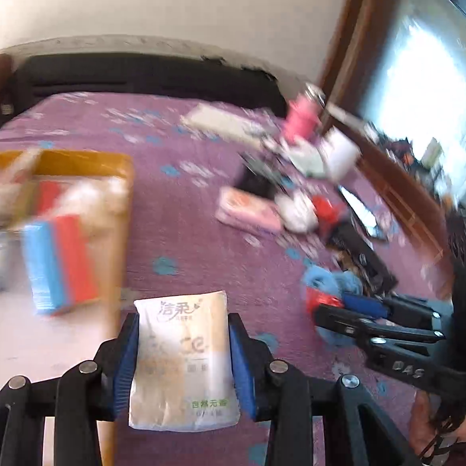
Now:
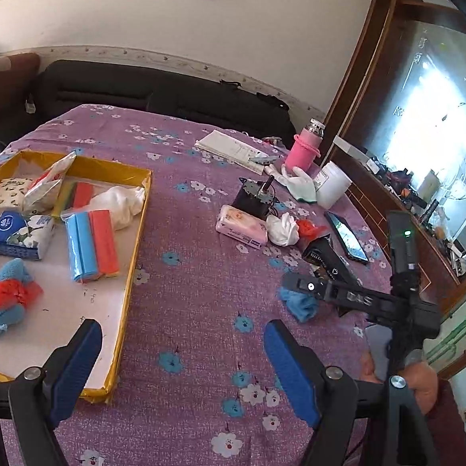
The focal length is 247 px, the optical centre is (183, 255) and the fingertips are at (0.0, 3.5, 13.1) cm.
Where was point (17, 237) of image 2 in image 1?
out of view
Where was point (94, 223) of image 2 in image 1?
[59, 234]
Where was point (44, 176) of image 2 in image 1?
[3, 181]
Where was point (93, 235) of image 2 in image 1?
[59, 250]
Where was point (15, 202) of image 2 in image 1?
out of view
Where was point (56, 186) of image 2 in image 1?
[15, 192]
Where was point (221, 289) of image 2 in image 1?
[232, 300]
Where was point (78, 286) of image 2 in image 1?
[48, 322]
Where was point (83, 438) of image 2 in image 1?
out of view
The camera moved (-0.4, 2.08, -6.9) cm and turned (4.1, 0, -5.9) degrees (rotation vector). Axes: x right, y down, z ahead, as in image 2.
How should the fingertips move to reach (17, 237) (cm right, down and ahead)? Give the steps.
Same point in image 1: out of view, so can't triangulate
Depth ≈ 21.5 cm
Right of the camera ≈ -17.4 cm
Down from the camera ≈ -1.9 cm
From the fingertips = (right, down, depth) - fingertips = (-17.4, -1.9, 21.5) - (0.0, 3.5, 13.1) = (-17.4, -5.4, 8.4) cm
Between the fingers? no
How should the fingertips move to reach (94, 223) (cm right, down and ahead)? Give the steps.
Same point in image 1: (59, 234)
Lens distortion: too large to triangulate
Depth ≈ 25.4 cm
Right of the camera ≈ -9.7 cm
Down from the camera ≈ -3.6 cm
From the fingertips = (right, down, depth) - fingertips = (-9.7, -3.6, 25.4) - (0.0, 3.5, 13.1) = (-9.7, -7.1, 12.3) cm
Between the fingers? no
